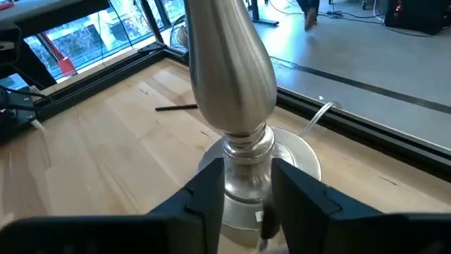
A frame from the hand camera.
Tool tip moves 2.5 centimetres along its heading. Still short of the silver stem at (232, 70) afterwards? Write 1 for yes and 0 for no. 1
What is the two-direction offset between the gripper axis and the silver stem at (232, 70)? 0.9 centimetres to the left; 4.0 centimetres up
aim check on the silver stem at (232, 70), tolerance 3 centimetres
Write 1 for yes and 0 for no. 0
